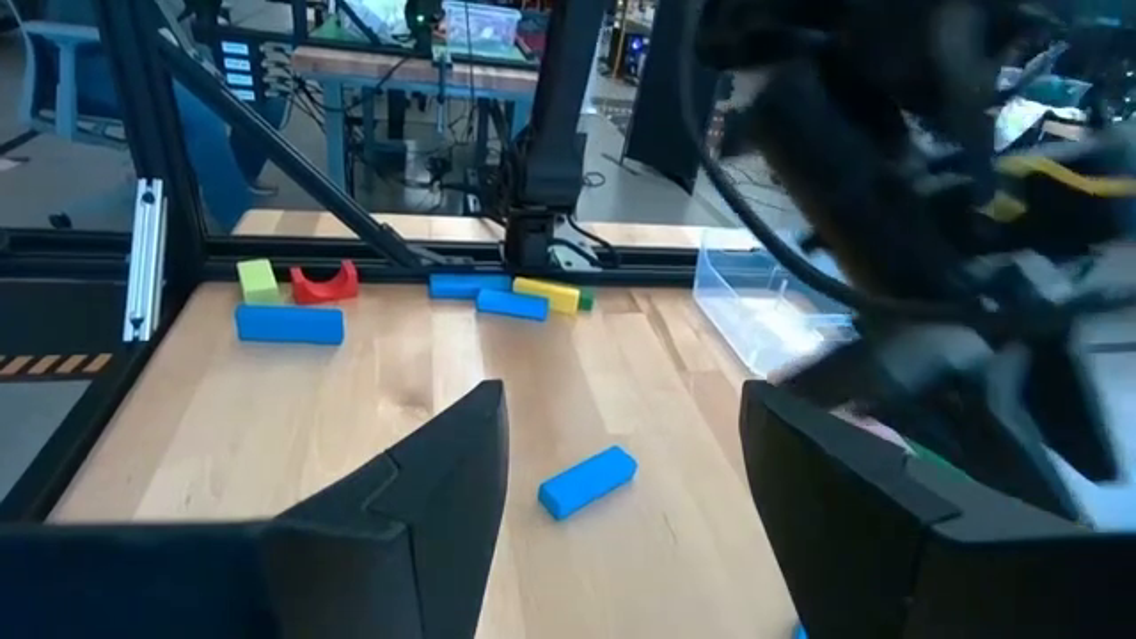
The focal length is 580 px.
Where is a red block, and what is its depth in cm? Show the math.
Pixel: (341, 286)
Endpoints: (293, 286), (356, 279)
Span in the image = √((356 − 293)² + (286 − 279)²) = 63 px
Physical span ≈ 6.2 cm
Distance from the camera = focal length × physical span / span in the image = 580 × 6.2 / 63 = 57.1 cm
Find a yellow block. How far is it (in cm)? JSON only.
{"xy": [561, 295], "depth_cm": 63.3}
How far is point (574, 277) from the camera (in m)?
0.68
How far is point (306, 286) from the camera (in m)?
0.58
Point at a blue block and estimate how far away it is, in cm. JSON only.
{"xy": [600, 473], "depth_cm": 42.8}
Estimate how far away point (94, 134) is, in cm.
186.1
